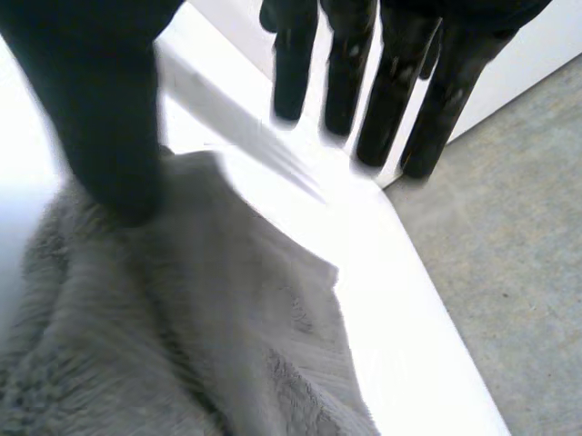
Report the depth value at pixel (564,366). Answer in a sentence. Seen from the camera, pixel (564,366) lies at a depth of 51.7 centimetres.
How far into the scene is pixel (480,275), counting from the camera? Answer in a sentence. Pixel (480,275) sits 65.1 centimetres from the camera.
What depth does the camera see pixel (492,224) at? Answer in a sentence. The estimated depth of pixel (492,224) from the camera is 67.9 centimetres.
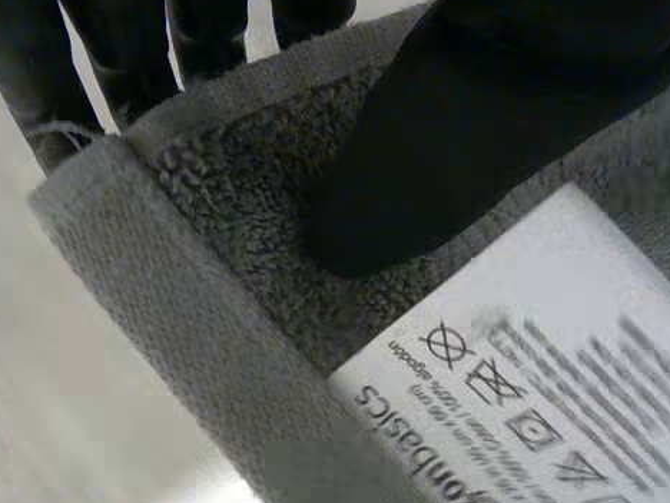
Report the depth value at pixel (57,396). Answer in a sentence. Seen from the camera, pixel (57,396) lies at a depth of 54.5 centimetres.
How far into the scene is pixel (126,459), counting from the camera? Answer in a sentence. Pixel (126,459) sits 57.1 centimetres from the camera.
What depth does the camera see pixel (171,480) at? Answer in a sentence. The estimated depth of pixel (171,480) from the camera is 58.7 centimetres.
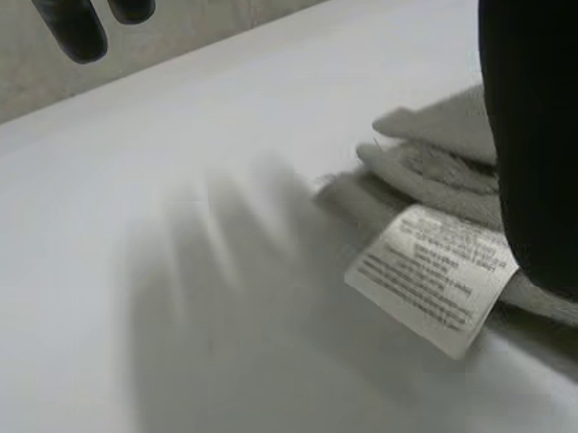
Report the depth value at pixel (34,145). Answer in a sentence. Seen from the camera, pixel (34,145) lies at a depth of 52.9 centimetres.
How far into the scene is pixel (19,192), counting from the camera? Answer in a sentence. Pixel (19,192) sits 45.1 centimetres from the camera.
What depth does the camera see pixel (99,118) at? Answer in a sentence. The estimated depth of pixel (99,118) from the camera is 53.9 centimetres.
